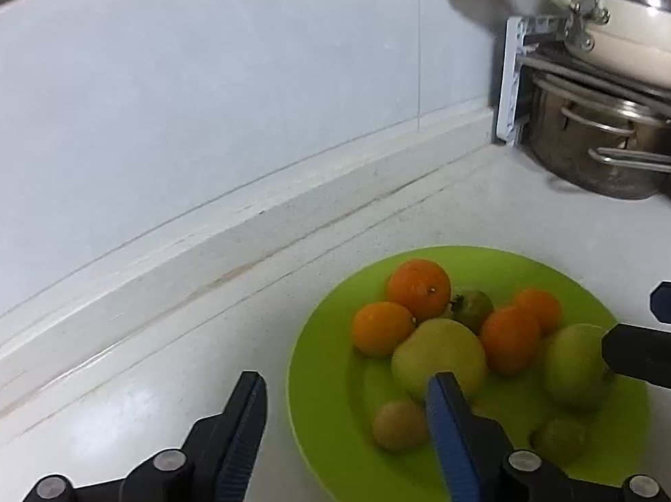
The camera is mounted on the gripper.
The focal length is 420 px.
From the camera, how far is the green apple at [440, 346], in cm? 21.0 cm
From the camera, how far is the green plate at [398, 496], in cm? 18.3 cm
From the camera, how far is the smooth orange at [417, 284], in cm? 25.6 cm
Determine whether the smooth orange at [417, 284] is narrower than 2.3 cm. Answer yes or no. no
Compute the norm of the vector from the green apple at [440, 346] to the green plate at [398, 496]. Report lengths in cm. 8.0 cm
